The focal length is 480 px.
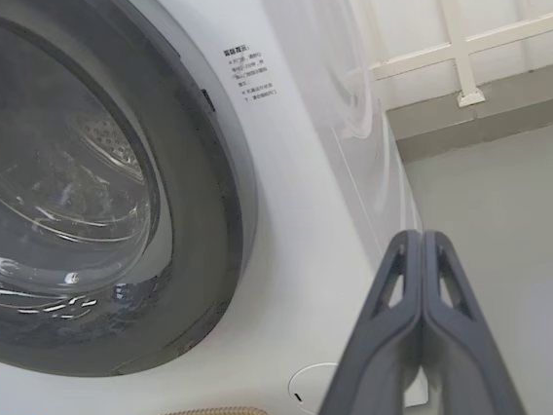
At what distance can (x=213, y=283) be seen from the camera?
47.2cm

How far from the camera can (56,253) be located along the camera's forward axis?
58.7 cm

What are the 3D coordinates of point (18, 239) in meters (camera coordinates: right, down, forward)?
(-0.267, 0.031, 0.593)

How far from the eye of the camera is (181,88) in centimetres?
37.3

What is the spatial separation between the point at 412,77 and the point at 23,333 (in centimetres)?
94.7

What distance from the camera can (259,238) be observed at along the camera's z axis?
19.35 inches

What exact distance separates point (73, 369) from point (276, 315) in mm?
229

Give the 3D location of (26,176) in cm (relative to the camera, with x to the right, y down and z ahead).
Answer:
(-25.1, -3.4, 56.8)

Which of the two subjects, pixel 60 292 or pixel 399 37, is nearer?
pixel 60 292

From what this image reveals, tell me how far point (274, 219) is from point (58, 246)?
253 millimetres

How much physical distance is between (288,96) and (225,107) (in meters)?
0.051

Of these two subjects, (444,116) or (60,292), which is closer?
(60,292)

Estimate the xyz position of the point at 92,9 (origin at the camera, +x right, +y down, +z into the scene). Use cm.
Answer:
(-12.4, -13.6, 35.4)

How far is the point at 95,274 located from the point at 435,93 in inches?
35.93

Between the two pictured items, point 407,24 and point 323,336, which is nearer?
point 323,336

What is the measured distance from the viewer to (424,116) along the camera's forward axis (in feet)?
3.732

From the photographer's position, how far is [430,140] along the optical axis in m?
1.095

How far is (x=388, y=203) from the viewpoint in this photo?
0.617 m

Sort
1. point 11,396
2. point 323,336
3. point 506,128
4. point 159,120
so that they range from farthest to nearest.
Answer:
point 506,128, point 11,396, point 323,336, point 159,120

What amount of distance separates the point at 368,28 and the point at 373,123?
0.537 metres

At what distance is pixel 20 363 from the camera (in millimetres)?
615

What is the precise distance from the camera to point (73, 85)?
48.2cm

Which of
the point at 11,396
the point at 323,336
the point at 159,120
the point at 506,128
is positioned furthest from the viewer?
the point at 506,128
